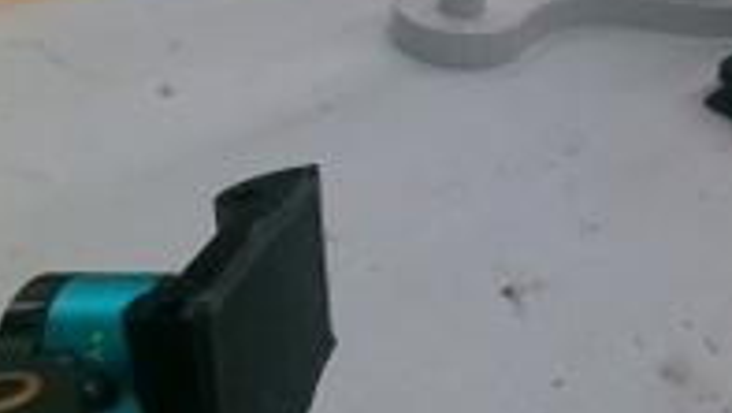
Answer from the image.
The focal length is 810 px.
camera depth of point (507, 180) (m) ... 0.273
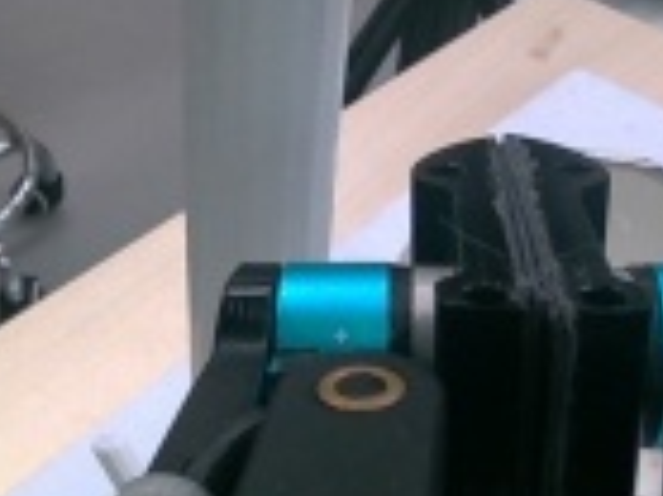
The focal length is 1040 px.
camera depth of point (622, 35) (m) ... 0.641
